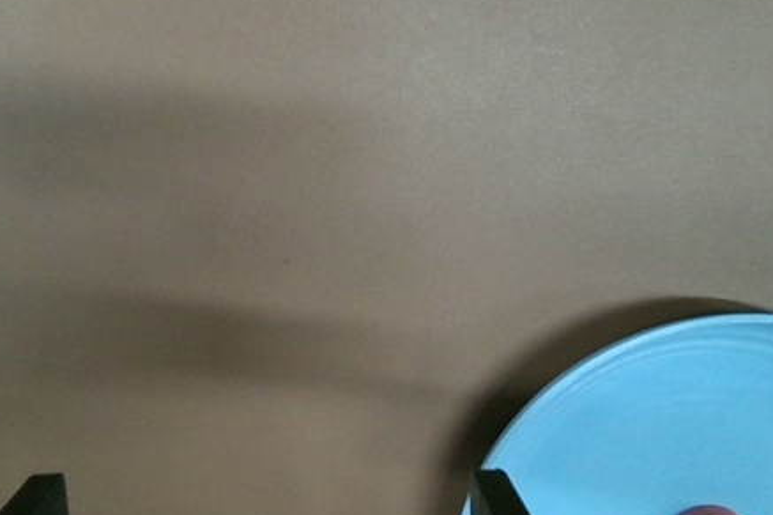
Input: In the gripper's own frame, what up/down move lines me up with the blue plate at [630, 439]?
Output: down by 31 mm
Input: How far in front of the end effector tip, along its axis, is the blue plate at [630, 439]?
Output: 91 mm
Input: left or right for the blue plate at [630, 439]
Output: right
